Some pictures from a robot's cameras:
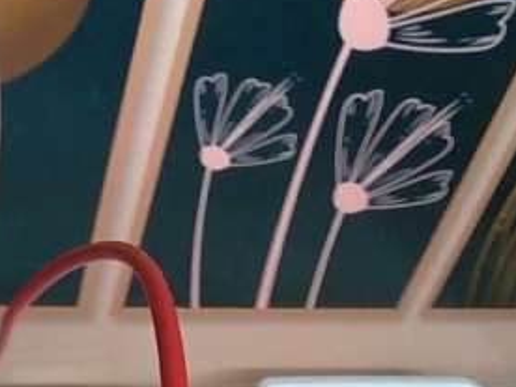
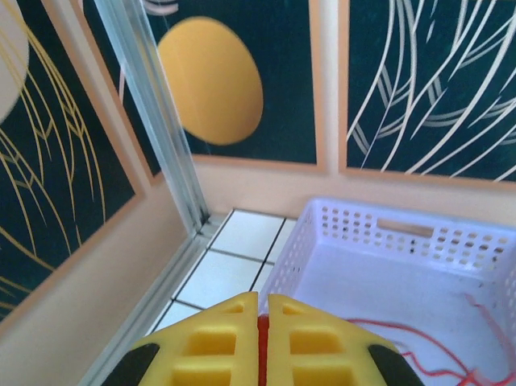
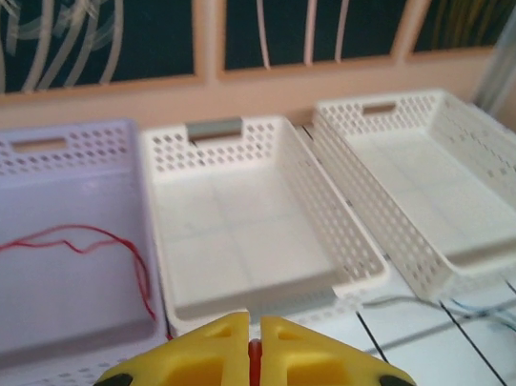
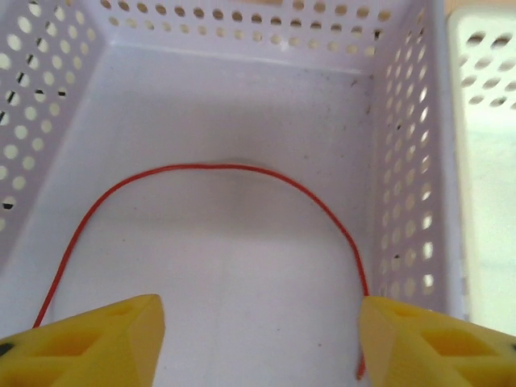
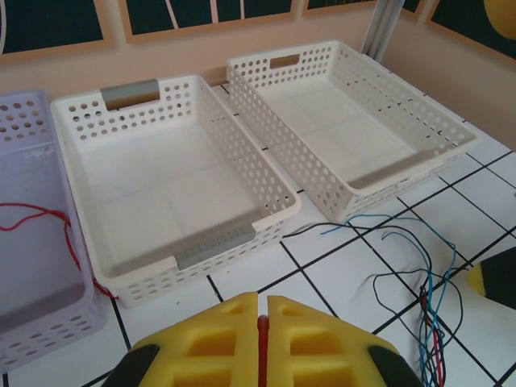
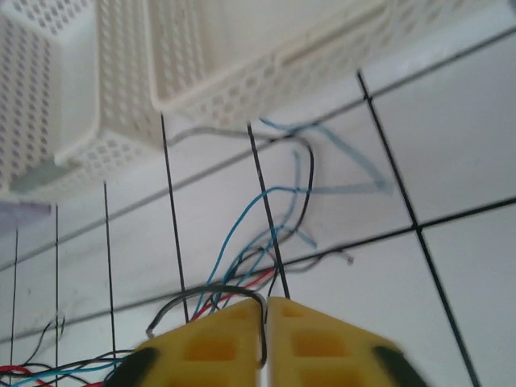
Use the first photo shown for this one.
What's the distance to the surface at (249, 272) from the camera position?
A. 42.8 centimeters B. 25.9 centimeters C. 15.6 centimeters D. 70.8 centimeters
D.
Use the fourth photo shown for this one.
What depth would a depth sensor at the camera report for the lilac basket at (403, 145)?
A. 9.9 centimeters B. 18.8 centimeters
B.
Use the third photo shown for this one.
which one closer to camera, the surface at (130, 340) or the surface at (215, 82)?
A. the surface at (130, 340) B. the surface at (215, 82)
A.
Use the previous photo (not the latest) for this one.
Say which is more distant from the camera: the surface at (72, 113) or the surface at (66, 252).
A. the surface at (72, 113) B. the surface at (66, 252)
A.
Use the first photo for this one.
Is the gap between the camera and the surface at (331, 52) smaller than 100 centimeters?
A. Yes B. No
A.
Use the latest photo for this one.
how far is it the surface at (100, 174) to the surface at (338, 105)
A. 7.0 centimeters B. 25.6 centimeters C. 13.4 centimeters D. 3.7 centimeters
B.
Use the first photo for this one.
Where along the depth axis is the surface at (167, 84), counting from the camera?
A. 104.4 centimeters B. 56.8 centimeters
B.
